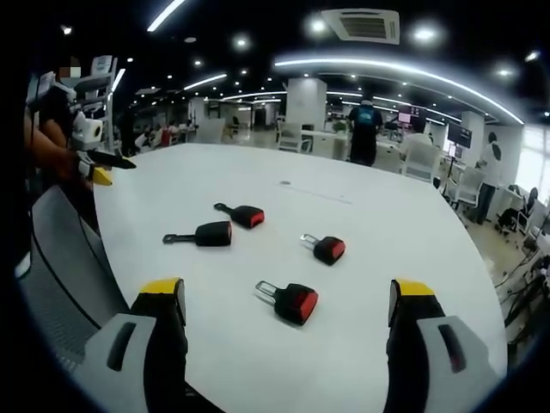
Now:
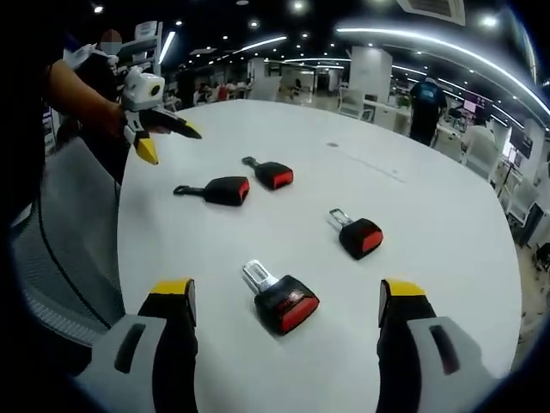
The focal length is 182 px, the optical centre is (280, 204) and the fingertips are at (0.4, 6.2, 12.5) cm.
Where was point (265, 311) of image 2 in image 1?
[286, 308]
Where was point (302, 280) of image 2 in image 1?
[302, 284]
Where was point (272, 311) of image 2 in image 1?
[291, 307]
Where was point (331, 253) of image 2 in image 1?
[311, 265]
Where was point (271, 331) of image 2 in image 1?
[293, 324]
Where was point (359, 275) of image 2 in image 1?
[336, 274]
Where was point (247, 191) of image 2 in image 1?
[231, 232]
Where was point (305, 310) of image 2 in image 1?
[311, 302]
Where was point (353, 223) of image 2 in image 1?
[320, 241]
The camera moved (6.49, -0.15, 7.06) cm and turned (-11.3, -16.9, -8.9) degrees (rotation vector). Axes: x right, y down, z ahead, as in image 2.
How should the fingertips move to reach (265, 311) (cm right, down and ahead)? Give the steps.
Match in image 1: (286, 308)
Lens distortion: large, but it mostly cancels out here
Without the rotation = (286, 308) rotated by (11.3, 16.9, 8.9) degrees = (326, 271)
Parallax in x = 326 - 265 = 61 px
Pixels from centre = 326 - 280 = 46 px
Depth = (focal length * move right - pixels from centre * move ahead) / parallax = (182 * 6.49 - 46 * 7.06) / 61 = (1181.18 - 324.76) / 61 = 856.42 / 61 = 14.0 cm
Right of the camera: about -1.2 cm
Down from the camera: about 9.3 cm
From the fingertips = (right, down, depth) - fingertips = (-1.2, 9.3, 14.0) - (0.4, 6.2, 12.5) = (-1.6, 3.1, 1.5) cm
Would the fingertips close on that exact spot? no
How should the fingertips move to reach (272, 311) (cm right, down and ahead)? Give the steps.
Match in image 1: (291, 307)
Lens distortion: large, but it mostly cancels out here
Without the rotation = (291, 307) rotated by (11.3, 16.9, 8.9) degrees = (331, 272)
Parallax in x = 331 - 272 = 59 px
Pixels from centre = 331 - 280 = 51 px
Depth = (focal length * move right - pixels from centre * move ahead) / parallax = (182 * 6.49 - 51 * 7.06) / 59 = (1181.18 - 360.06) / 59 = 821.12 / 59 = 13.9 cm
Right of the camera: about -0.7 cm
Down from the camera: about 9.3 cm
From the fingertips = (right, down, depth) - fingertips = (-0.7, 9.3, 13.9) - (0.4, 6.2, 12.5) = (-1.1, 3.1, 1.4) cm
Would the fingertips close on that exact spot? no
